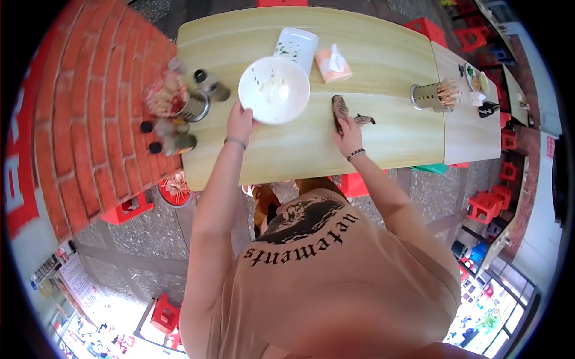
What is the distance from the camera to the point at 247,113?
1.344 feet

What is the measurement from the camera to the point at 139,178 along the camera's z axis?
1.153 ft

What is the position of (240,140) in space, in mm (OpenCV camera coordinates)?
(-102, -92, 385)

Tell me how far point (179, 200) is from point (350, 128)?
114.0cm

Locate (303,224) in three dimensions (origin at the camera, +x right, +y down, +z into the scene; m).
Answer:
(0.027, 0.071, 0.308)

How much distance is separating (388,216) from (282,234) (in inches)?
9.80

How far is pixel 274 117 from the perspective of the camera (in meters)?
0.449

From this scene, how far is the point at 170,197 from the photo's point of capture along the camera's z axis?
106.4 centimetres

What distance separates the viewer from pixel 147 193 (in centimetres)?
129.5

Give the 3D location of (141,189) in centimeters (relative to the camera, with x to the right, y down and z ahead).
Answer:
(-37.0, 1.6, 36.0)

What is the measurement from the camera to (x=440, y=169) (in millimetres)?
1068

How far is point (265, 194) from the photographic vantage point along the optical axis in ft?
4.040

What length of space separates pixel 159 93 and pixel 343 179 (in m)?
0.929

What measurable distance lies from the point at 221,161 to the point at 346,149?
346 millimetres

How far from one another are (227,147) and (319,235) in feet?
0.857

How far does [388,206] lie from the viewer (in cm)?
38.6

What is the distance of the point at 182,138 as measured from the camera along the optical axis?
0.501m

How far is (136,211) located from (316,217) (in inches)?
60.15
